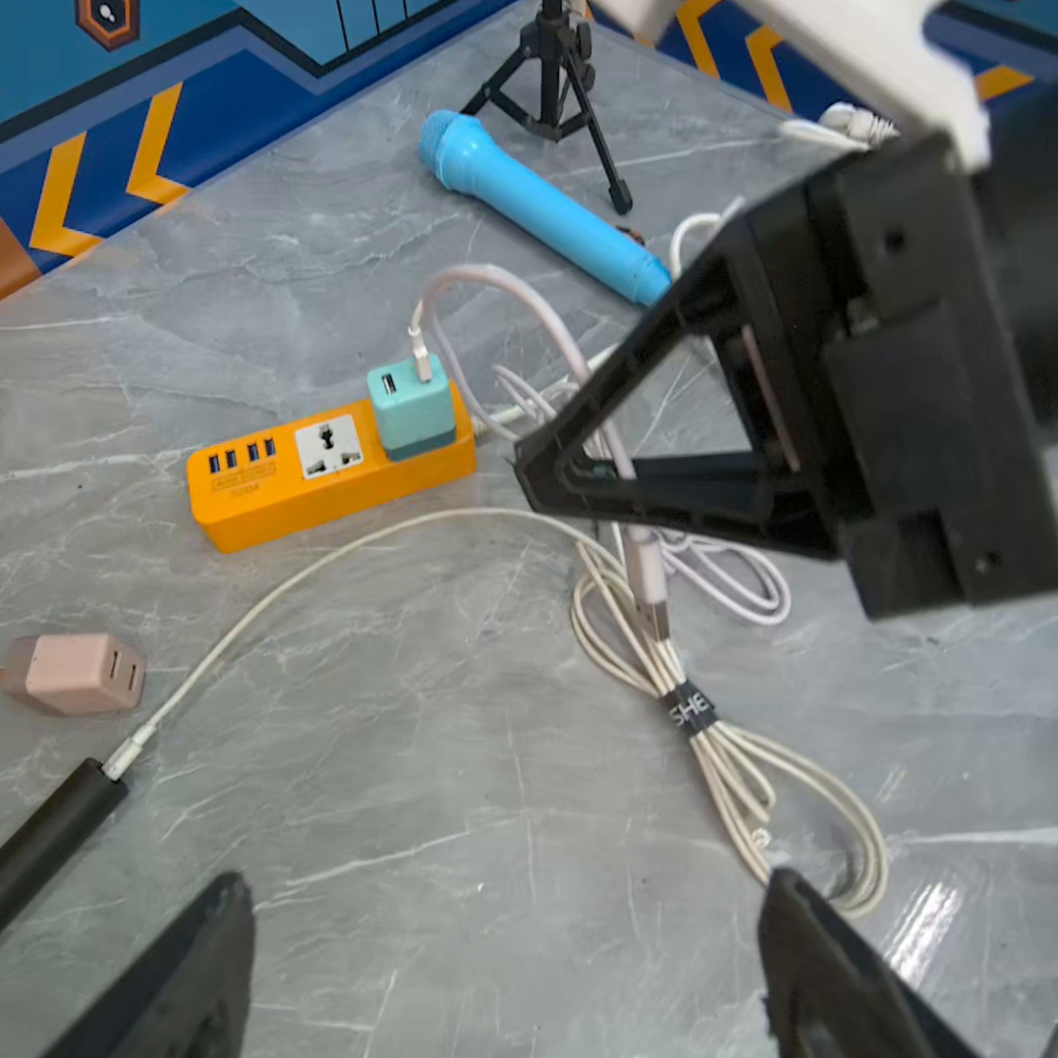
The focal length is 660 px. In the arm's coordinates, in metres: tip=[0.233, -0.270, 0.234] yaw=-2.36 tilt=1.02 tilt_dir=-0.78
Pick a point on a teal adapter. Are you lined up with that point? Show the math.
Teal adapter: at (417, 426)
Spot straight below the gripper: (515, 949)
Gap right in the image ≈ -0.051 m
Gap up in the image ≈ 0.220 m
Image right, in the arm's axes = (cos(yaw), sin(yaw)) = (cos(-2.36), sin(-2.36)) = (-0.710, -0.704)
Image up, in the arm's axes = (-sin(yaw), cos(yaw)) = (0.704, -0.710)
Move = gap right × image right + gap up × image up = -0.051 × (-0.710, -0.704) + 0.220 × (0.704, -0.710) = (0.191, -0.120) m
Goal = tip + move = (0.233, -0.270) + (0.191, -0.120) = (0.424, -0.390) m
Length of the move = √(0.191² + (-0.120)²) = 0.226 m
Lined up (within 0.02 m)? 0.226 ≥ 0.02, so no
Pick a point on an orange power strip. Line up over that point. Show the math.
Orange power strip: at (272, 483)
Spot straight below the gripper: (515, 949)
Gap right in the image ≈ -0.132 m
Gap up in the image ≈ 0.205 m
Image right, in the arm's axes = (cos(yaw), sin(yaw)) = (cos(-2.36), sin(-2.36)) = (-0.710, -0.704)
Image up, in the arm's axes = (-sin(yaw), cos(yaw)) = (0.704, -0.710)
Move = gap right × image right + gap up × image up = -0.132 × (-0.710, -0.704) + 0.205 × (0.704, -0.710) = (0.238, -0.053) m
Goal = tip + move = (0.233, -0.270) + (0.238, -0.053) = (0.471, -0.323) m
Length of the move = √(0.238² + (-0.053)²) = 0.244 m
Lined up before moving (within 0.02 m)? 0.244 ≥ 0.02, so no
